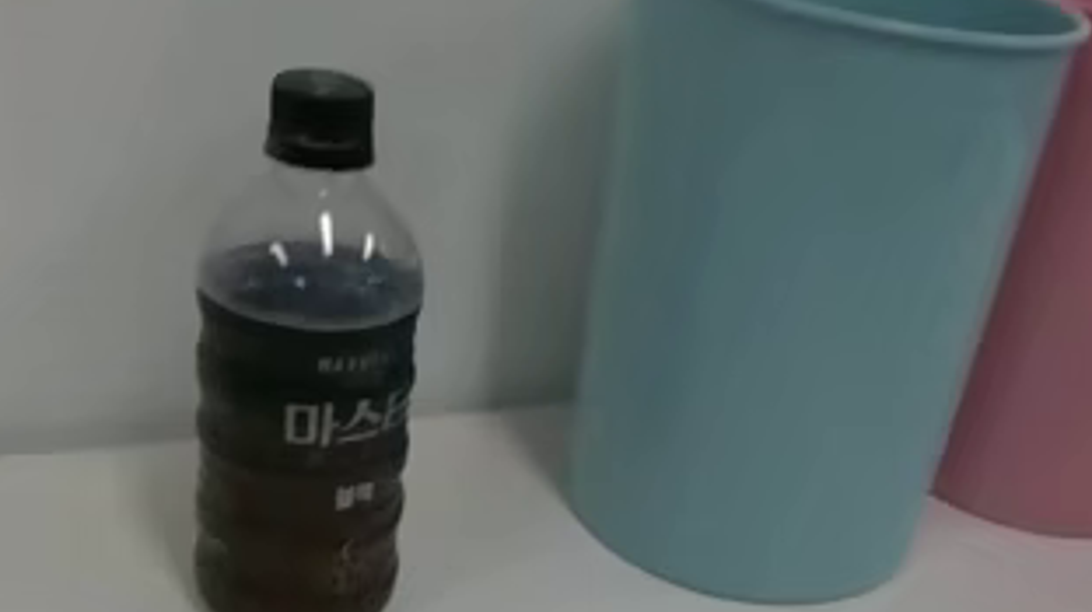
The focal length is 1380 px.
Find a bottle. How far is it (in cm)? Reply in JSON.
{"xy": [302, 361], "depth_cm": 40.7}
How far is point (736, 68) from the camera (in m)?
0.434
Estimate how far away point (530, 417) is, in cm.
63.4
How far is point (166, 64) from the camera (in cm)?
49.8
